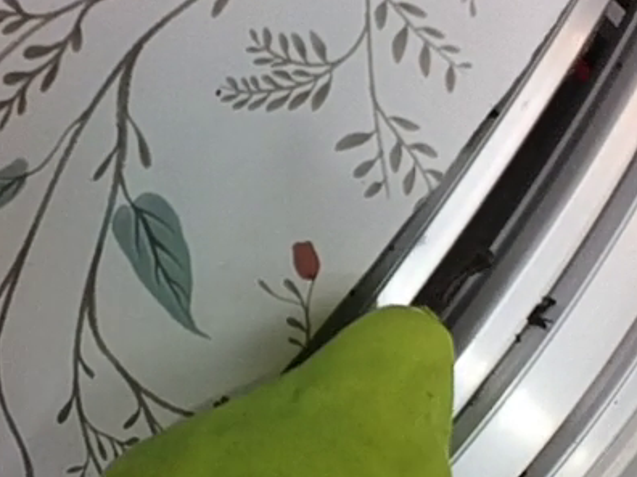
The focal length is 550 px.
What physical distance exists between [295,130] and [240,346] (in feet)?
0.161

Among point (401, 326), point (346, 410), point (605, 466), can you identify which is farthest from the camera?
point (605, 466)

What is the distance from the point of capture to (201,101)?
11.4 centimetres

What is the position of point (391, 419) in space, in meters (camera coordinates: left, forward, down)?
(-0.012, 0.085, 0.029)

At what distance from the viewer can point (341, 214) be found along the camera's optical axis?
12.0 centimetres

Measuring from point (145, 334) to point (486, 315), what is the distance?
79mm

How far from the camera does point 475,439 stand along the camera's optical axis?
128mm

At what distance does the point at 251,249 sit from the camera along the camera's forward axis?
0.388 feet

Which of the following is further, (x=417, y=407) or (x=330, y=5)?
(x=330, y=5)

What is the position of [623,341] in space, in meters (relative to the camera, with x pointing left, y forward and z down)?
(-0.082, 0.131, 0.026)

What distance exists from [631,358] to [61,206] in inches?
5.88

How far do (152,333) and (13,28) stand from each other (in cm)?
7.9

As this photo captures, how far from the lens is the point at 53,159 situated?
0.112 meters

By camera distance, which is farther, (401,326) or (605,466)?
(605,466)

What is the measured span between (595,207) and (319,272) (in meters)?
0.072

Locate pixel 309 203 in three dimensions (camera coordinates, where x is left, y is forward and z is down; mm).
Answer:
(2, 119, -8)

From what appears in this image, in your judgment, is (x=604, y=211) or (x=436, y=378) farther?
(x=604, y=211)

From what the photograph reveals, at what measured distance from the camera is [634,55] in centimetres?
12.7

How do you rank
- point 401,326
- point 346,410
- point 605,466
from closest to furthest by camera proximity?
point 346,410
point 401,326
point 605,466

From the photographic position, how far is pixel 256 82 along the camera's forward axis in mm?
115

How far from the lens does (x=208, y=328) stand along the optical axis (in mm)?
119

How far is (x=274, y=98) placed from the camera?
0.116m

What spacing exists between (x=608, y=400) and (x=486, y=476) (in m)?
0.040
